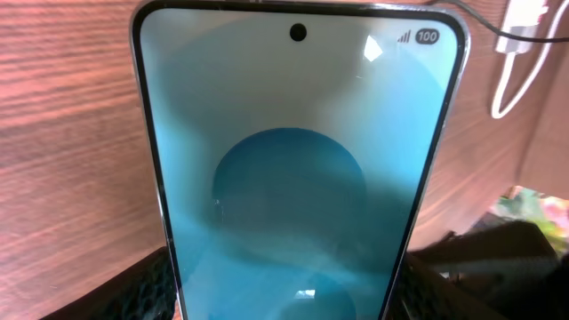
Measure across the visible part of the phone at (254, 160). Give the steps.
Actual span ≈ 7.4 cm
Edge pixels: (153, 159), (430, 164)
Apparent span = √((430 - 153)² + (164 - 159)²) = 277 px
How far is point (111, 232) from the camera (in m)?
0.138
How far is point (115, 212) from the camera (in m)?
0.136
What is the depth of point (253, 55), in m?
0.065
